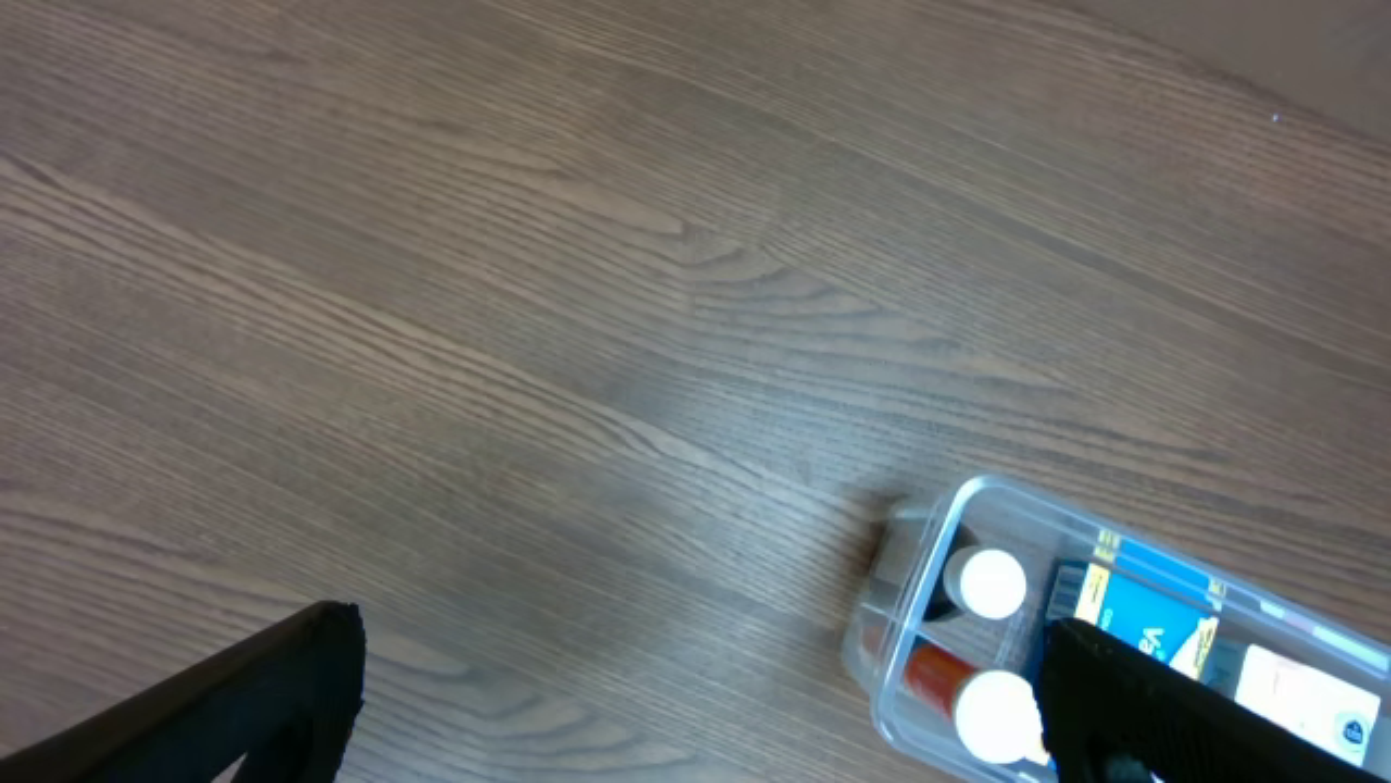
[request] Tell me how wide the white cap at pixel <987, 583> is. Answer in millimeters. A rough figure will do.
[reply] Looks like 34mm.
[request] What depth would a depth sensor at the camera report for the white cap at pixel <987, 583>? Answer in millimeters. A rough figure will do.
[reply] I'd say 304mm.
